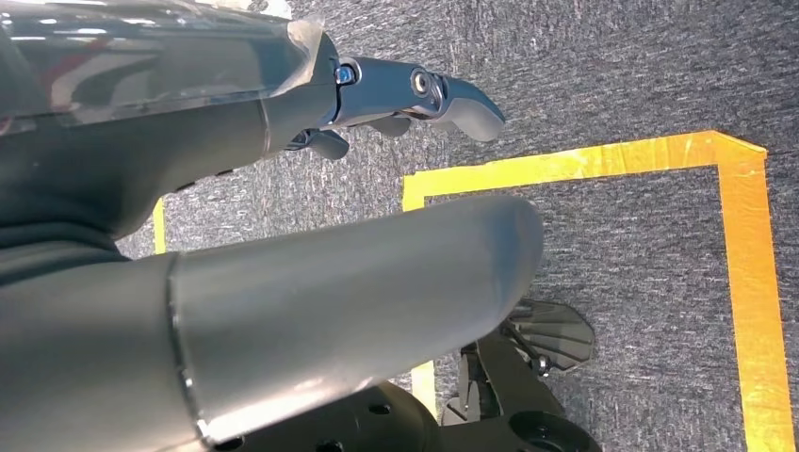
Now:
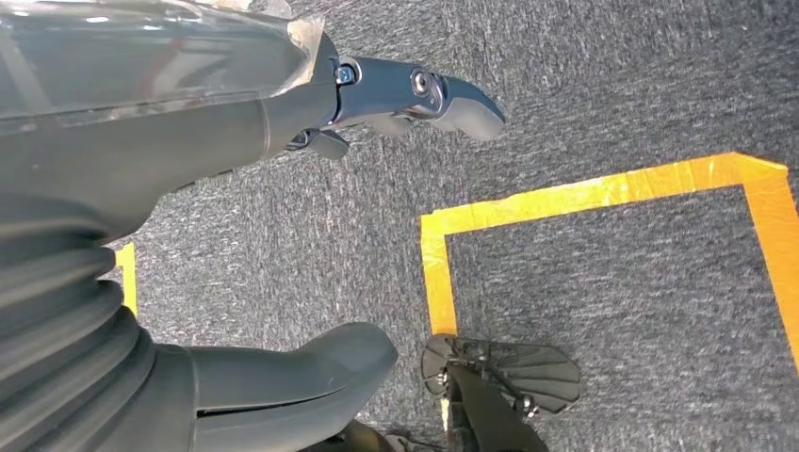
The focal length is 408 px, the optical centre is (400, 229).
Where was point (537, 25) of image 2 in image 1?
out of view
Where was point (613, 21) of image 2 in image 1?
out of view
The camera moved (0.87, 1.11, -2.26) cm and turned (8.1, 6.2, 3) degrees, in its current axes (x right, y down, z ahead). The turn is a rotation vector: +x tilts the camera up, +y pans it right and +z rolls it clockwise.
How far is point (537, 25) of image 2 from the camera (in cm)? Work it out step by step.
Match in image 1: out of view, so can't triangulate
Depth ≈ 57.5 cm
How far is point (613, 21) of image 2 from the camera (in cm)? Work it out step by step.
Match in image 1: out of view, so can't triangulate
Depth ≈ 54.1 cm
